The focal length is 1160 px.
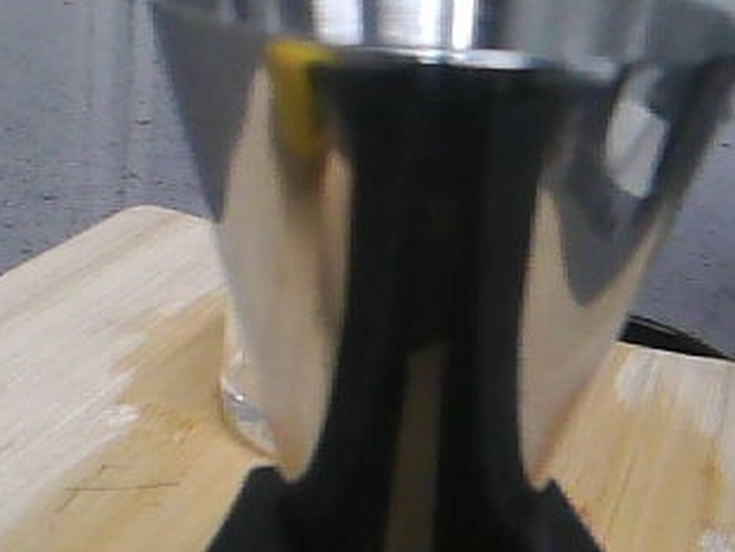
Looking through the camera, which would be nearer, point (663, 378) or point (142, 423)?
point (142, 423)

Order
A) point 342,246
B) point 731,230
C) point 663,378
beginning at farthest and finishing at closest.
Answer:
point 731,230, point 663,378, point 342,246

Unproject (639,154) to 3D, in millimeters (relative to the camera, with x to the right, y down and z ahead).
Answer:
(18, -8, 75)

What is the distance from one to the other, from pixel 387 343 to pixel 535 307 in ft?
0.033

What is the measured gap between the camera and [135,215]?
340mm

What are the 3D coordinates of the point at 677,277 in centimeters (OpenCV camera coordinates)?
(10.6, 0.0, 39.5)

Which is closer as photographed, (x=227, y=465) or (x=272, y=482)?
(x=272, y=482)

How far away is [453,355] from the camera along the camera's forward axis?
7.7 cm

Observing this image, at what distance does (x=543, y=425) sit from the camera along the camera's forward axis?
0.287ft

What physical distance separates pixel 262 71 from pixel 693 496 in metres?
0.194

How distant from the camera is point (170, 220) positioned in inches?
13.37

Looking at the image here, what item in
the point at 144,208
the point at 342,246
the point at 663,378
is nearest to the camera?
the point at 342,246

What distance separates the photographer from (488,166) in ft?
0.224

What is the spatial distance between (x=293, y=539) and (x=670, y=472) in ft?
0.555

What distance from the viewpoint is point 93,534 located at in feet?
0.684

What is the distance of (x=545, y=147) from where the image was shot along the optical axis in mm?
69

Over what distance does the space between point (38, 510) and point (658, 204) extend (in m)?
0.161

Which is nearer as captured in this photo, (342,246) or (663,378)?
(342,246)

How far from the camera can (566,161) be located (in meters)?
0.070

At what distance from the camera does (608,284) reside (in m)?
0.081

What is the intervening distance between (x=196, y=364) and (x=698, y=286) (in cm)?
19.5

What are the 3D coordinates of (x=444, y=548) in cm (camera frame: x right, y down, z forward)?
(0.6, 2.0, 8.8)
